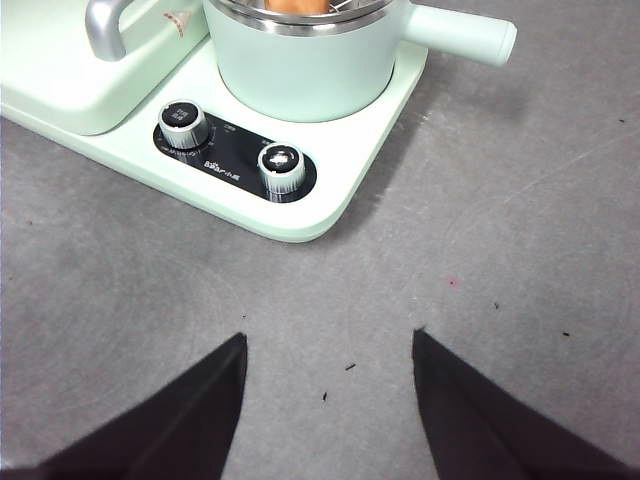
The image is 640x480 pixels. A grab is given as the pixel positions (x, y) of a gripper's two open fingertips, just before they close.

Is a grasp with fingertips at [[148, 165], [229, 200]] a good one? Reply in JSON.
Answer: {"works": false, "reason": "misses"}

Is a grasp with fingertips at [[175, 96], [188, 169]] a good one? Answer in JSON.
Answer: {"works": true}

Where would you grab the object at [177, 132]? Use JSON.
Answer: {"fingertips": [[176, 96], [197, 168]]}

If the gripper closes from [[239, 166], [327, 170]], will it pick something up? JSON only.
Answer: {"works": true}

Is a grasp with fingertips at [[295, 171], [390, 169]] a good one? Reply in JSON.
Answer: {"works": false, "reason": "finger_hits_object"}

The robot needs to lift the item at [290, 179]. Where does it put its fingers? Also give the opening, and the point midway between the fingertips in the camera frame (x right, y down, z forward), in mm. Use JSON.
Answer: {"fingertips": [[246, 174], [318, 170]], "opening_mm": 53, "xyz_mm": [-34, -49, 334]}

